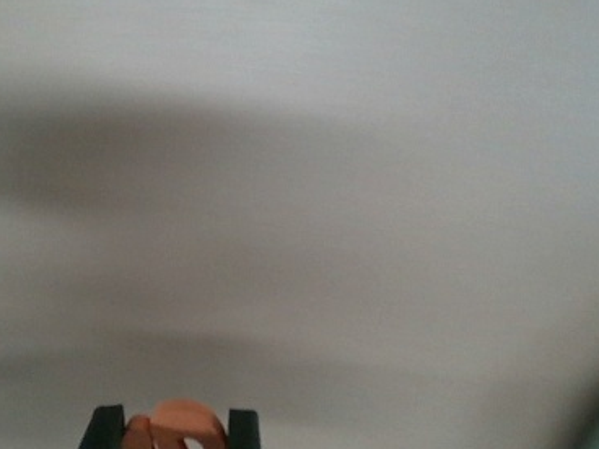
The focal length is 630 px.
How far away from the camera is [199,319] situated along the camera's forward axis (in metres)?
0.209

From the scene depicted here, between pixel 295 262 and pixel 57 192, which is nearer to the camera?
pixel 57 192

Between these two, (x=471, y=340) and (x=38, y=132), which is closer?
(x=38, y=132)

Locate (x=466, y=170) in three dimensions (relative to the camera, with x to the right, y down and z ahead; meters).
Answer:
(0.054, -0.018, 0.215)

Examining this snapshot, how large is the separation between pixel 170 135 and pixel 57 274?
58 millimetres

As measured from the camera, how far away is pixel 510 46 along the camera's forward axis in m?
0.208

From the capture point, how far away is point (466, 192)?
216 millimetres

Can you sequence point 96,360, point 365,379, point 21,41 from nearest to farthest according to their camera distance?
point 21,41, point 96,360, point 365,379

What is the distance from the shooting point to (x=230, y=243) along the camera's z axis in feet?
0.672

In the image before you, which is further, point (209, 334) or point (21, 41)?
point (209, 334)

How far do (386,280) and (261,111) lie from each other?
7.1 centimetres

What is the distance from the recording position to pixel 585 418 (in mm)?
245

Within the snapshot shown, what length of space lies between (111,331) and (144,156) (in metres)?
0.059

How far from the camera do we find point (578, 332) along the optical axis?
9.30 inches

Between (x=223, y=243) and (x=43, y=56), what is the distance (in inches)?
3.17

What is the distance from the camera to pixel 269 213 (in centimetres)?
20.5

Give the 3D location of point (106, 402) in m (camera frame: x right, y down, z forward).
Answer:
(-0.066, 0.061, 0.209)

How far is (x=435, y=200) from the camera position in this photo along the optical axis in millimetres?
215

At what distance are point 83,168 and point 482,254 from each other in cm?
13.6

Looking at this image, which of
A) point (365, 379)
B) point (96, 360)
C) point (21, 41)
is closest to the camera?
point (21, 41)

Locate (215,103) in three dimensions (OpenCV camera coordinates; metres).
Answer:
(-0.026, -0.038, 0.193)

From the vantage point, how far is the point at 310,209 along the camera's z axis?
0.207 meters

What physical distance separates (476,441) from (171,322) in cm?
12.0
